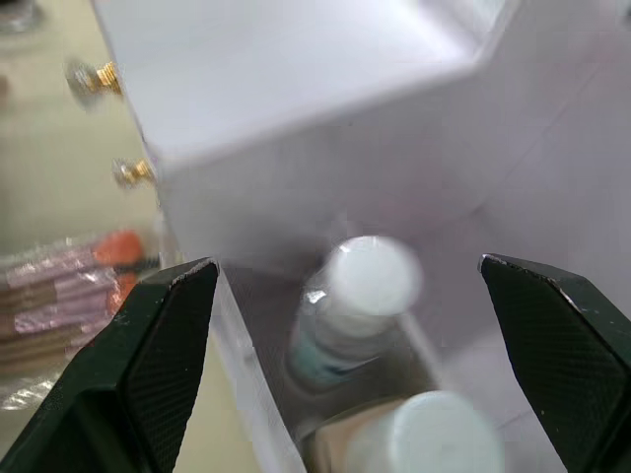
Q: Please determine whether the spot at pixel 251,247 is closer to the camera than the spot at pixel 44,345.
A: yes
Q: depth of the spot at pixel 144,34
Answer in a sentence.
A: The camera is separated from the spot at pixel 144,34 by 11.7 cm.
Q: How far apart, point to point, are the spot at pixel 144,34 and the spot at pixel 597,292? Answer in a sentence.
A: As the crow flies, the spot at pixel 144,34 to the spot at pixel 597,292 is 13.5 cm.
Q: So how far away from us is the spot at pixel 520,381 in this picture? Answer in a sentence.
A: From where the picture was taken, the spot at pixel 520,381 is about 8.5 cm away.
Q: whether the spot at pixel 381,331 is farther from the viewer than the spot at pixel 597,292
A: yes
